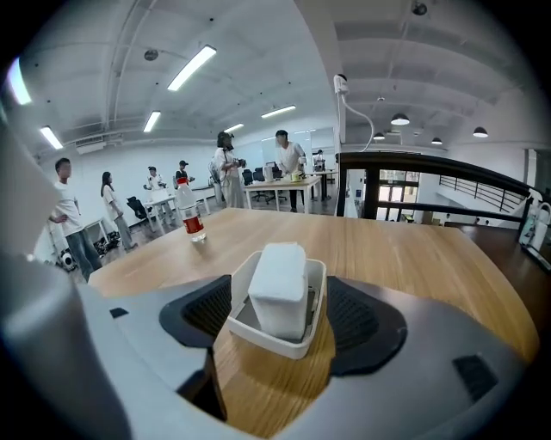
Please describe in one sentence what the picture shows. A wide-angle view shows a two-jawed gripper in the foreground of a bright, spacious indoor room, with several people standing in the background.
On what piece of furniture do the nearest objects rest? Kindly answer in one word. Table
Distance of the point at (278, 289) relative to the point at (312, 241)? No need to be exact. 0.3 metres
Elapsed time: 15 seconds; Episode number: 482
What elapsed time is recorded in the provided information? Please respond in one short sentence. The recorded elapsed time is 15 seconds.
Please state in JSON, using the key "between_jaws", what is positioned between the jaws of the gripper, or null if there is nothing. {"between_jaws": "white tray containing a white block-shaped object"}
